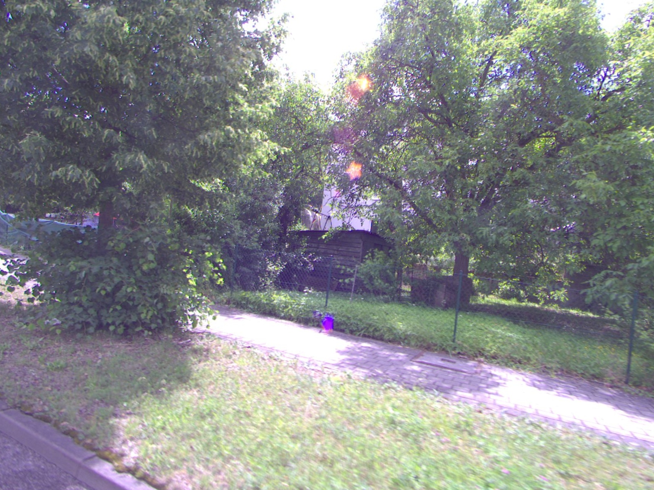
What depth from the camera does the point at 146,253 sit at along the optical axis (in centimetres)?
492

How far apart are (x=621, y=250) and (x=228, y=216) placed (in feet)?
27.8

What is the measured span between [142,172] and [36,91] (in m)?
1.34

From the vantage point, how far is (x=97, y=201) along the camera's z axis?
5.27 metres

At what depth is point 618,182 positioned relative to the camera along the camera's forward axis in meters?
8.08

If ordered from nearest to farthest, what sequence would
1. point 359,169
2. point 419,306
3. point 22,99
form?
1. point 22,99
2. point 419,306
3. point 359,169

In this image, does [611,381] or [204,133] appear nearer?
[204,133]

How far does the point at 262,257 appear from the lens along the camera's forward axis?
10.9m

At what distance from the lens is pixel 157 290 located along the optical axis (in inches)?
200

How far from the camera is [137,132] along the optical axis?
15.3 feet

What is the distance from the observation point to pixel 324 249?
15.7 metres

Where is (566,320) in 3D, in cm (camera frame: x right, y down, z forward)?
(765, 232, 1288)

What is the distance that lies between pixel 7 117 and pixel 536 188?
30.6ft

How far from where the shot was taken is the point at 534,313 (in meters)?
13.7

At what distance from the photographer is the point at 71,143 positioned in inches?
182

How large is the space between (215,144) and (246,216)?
6.97 metres

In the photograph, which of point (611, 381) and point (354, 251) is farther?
point (354, 251)

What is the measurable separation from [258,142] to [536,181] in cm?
692

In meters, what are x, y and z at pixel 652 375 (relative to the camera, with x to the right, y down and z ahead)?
(4.68, 1.80, 5.77)

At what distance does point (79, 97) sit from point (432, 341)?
5.77 meters

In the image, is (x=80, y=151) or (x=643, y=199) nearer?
(x=80, y=151)

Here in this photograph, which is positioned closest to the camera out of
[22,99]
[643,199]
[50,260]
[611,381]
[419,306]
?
[22,99]

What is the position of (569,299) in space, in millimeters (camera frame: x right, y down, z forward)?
(10153, 2229, 16903)
